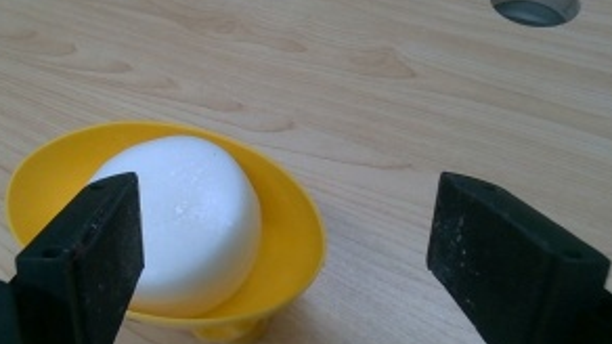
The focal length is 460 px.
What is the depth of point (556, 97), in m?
0.24
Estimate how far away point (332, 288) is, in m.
0.20
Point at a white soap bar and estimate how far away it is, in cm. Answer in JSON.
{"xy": [202, 212], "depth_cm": 15.2}
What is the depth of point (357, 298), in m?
0.19
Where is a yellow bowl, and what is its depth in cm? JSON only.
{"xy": [53, 173], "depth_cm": 19.1}
